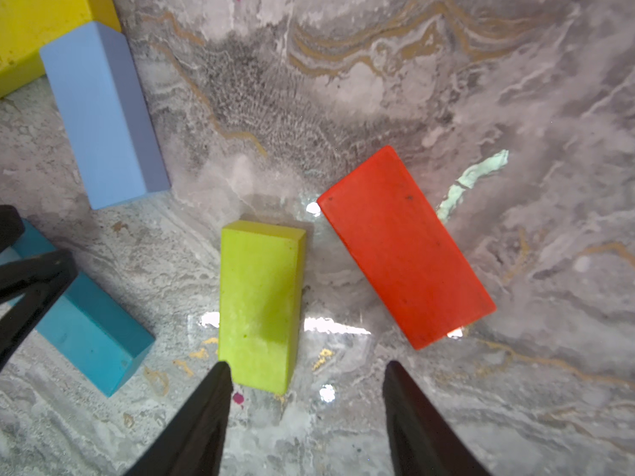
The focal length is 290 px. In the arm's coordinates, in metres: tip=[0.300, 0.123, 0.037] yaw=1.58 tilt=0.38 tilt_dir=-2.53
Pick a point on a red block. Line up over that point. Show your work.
Red block: at (404, 248)
Where the gripper would land: (320, 332)
Offset right in the picture ≈ 0.030 m
Offset up in the picture ≈ 0.041 m
Picture right, in the arm's axes = (cos(yaw), sin(yaw)) = (cos(1.58), sin(1.58)) = (-0.009, 1.000)
Picture up, in the arm's axes = (-sin(yaw), cos(yaw)) = (-1.000, -0.009)
Move = offset right × picture right + offset up × picture up = 0.030 × (-0.009, 1.000) + 0.041 × (-1.000, -0.009) = (-0.041, 0.030) m
Goal = tip + move = (0.300, 0.123) + (-0.041, 0.030) = (0.259, 0.153) m
Distance to move = √((-0.041)² + 0.030²) = 0.051 m
Lined up before the move (within 0.02 m)? 0.051 ≥ 0.02, so no
